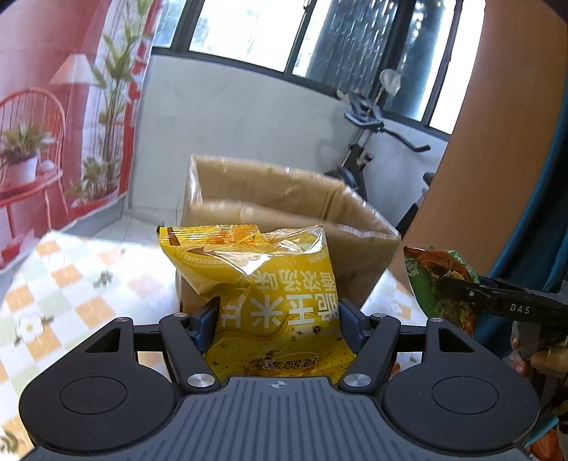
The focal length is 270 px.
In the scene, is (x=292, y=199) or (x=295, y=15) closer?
(x=292, y=199)

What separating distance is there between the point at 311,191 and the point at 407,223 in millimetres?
726

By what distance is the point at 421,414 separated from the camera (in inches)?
1.69

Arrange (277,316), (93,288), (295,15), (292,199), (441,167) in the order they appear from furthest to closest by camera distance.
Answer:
(295,15), (441,167), (292,199), (93,288), (277,316)

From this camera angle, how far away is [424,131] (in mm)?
1214

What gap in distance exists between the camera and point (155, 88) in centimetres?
123.6

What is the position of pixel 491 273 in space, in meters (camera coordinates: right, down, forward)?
(0.476, 0.084, 0.467)

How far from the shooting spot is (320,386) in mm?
57

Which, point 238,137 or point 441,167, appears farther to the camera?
point 238,137

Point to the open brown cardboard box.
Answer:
(284,209)

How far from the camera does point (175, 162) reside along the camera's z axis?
1.501 m

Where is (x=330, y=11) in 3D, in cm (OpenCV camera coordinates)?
(33.0, -160.3, 135.1)

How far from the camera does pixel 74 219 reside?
89.9 cm

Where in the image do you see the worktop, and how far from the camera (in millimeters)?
(64, 284), 311 millimeters

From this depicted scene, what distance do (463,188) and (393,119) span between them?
126.6cm

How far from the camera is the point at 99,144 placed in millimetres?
931

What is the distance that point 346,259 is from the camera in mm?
332

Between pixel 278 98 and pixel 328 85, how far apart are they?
0.433 metres

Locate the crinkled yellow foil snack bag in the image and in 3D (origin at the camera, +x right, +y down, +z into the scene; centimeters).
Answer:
(263, 280), at (-0.9, 2.0, 11.9)

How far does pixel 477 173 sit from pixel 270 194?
51.1 centimetres
